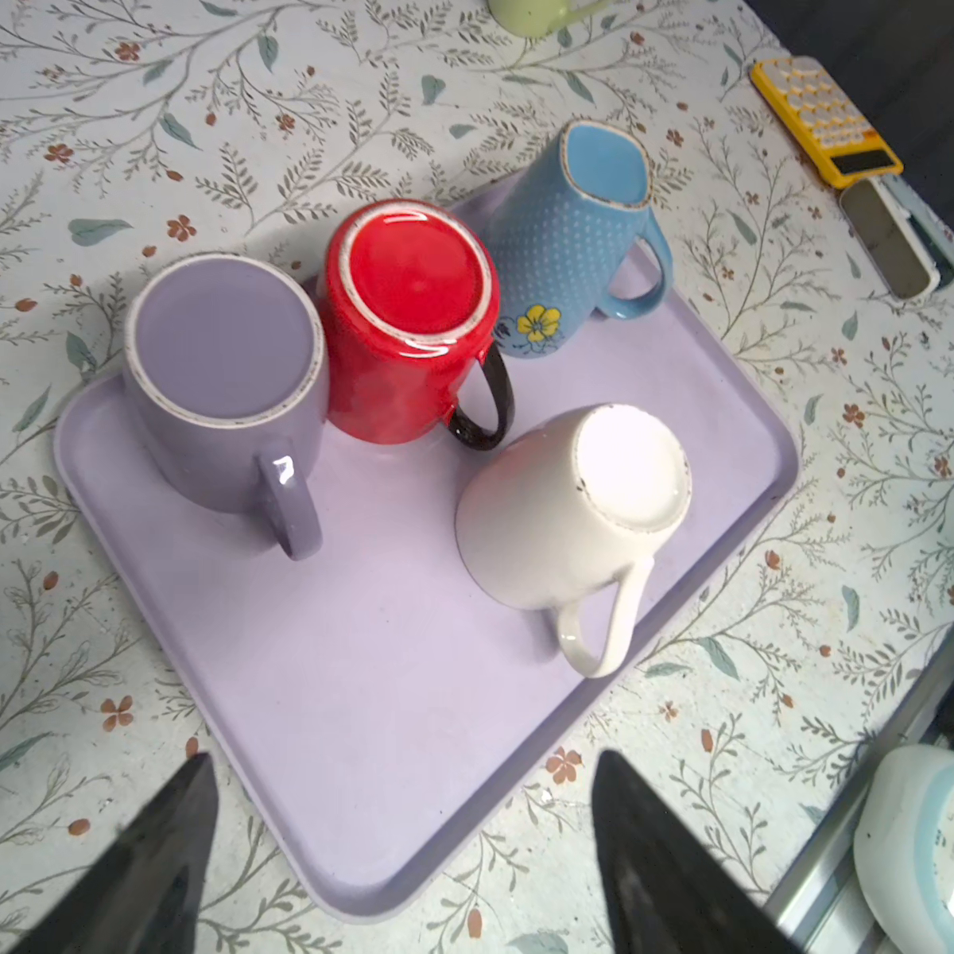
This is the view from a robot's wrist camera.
[request] Passing an item from the spot of the red mug at (410, 280) to the spot of the blue mug at (574, 213), which image direction does it move: right or left?
[reply] right
[request] For someone opposite the camera, to bring the blue mug at (574, 213) closer to the purple mug at (224, 329), should I say move it to your right or left?
[reply] right
[request] If the arm must stay on the far side of the white mug at (574, 505) from the red mug at (410, 280), which side of the white mug at (574, 505) should it be on, left or right?
[reply] right
[request] If you index the photo as a matrix with rows counted from the top, does the white mug at (574, 505) sit in an earlier row than the purple mug at (224, 329)?
[reply] no
[request] If a loop walks image rows from top to bottom, which of the blue mug at (574, 213) or the white mug at (574, 505) does it hit last?
[reply] the white mug
